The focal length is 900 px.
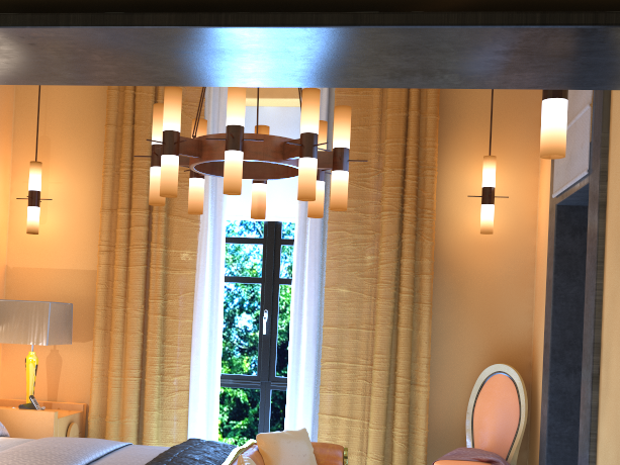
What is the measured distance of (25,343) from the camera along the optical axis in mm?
5910

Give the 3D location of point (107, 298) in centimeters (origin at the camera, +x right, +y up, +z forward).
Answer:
(-148, -48, 646)

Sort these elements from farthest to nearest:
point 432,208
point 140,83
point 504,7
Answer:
point 432,208 > point 140,83 > point 504,7

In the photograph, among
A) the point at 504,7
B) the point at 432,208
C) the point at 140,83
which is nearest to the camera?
the point at 504,7

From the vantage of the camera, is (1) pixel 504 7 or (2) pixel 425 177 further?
(2) pixel 425 177

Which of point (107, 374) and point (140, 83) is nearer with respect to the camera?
point (140, 83)

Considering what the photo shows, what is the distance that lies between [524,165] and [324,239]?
150cm

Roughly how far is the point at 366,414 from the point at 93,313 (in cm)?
216

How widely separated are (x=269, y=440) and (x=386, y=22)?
3.55m

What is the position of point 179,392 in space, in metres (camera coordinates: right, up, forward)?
(-0.94, -1.15, 6.36)

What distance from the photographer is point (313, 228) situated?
21.0 ft

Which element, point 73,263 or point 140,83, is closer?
point 140,83

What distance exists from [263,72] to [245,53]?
0.19 meters

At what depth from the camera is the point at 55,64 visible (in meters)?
2.73

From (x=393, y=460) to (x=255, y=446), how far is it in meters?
1.20

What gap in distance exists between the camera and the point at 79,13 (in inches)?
93.8

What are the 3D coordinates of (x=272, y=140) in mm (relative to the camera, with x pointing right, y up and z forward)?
(-186, 451, 4450)

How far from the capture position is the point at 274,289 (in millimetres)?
6790

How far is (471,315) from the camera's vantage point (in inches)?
253

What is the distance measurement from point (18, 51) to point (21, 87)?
449 centimetres

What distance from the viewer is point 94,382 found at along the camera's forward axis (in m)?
6.35

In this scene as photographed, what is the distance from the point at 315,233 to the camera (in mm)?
6406

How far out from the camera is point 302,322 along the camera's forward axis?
6.41m
